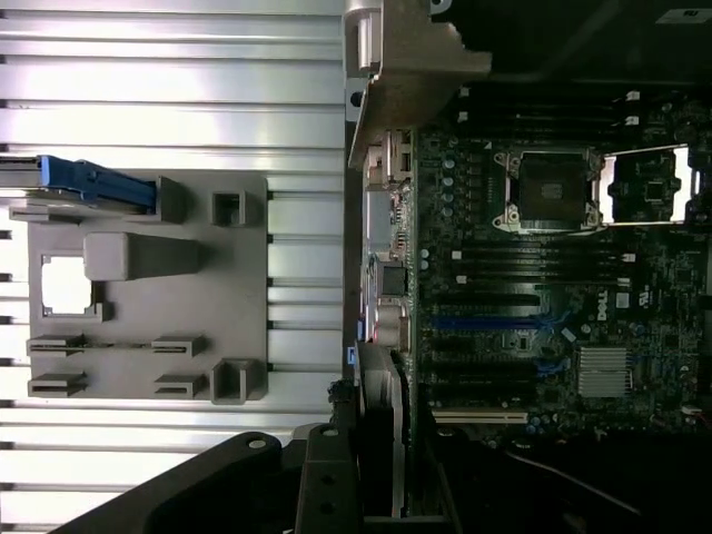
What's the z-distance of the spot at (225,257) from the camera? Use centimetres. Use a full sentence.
The estimated depth of the spot at (225,257) from the camera is 40.1cm.

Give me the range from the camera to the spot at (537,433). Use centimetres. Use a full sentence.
From the viewpoint of this photo, the spot at (537,433) is 38.6cm away.

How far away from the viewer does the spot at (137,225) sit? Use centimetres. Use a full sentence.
The estimated depth of the spot at (137,225) from the camera is 39.8cm.

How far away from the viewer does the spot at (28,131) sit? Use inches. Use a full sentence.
The depth of the spot at (28,131) is 15.9in.

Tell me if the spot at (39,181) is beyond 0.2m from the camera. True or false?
True.

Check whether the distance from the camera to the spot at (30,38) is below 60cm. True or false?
True.

